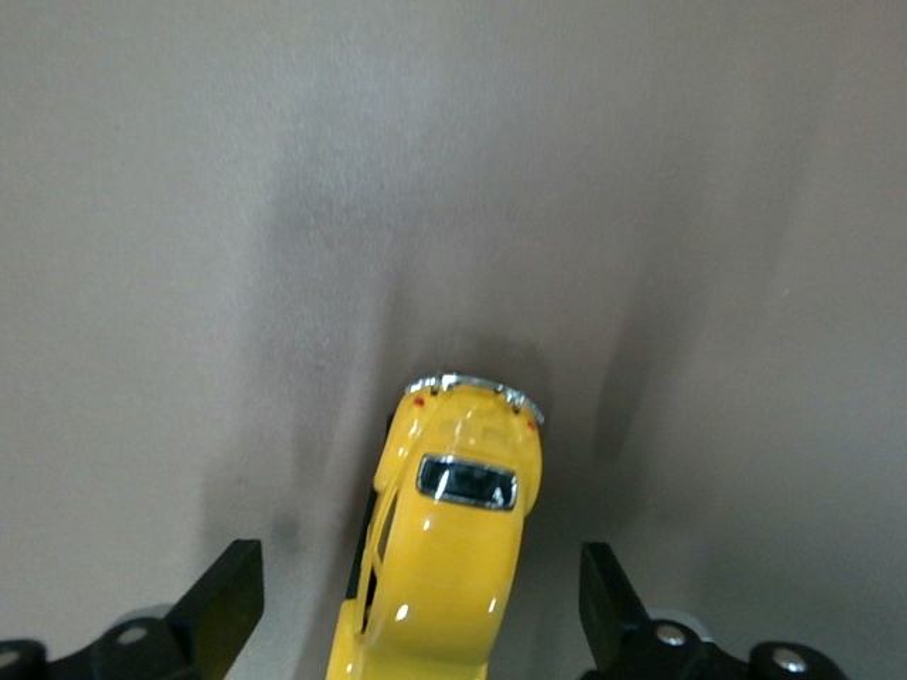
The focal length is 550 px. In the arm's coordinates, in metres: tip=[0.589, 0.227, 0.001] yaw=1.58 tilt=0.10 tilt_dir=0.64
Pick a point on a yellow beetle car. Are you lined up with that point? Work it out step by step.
Yellow beetle car: at (458, 478)
Where the gripper would land: (423, 553)
Offset right in the image ~ 0.009 m
Offset up in the image ~ 0.036 m
Image right, in the arm's axes = (cos(yaw), sin(yaw)) = (cos(1.58), sin(1.58)) = (-0.009, 1.000)
Image up, in the arm's axes = (-sin(yaw), cos(yaw)) = (-1.000, -0.009)
Move = offset right * image right + offset up * image up = 0.009 * (-0.009, 1.000) + 0.036 * (-1.000, -0.009) = (-0.036, 0.009) m
Goal = tip + move = (0.589, 0.227) + (-0.036, 0.009) = (0.553, 0.236) m
Length of the move = sqrt((-0.036)**2 + 0.009**2) = 0.037 m
Lined up (within 0.02 m)? 0.037 >= 0.02, so no
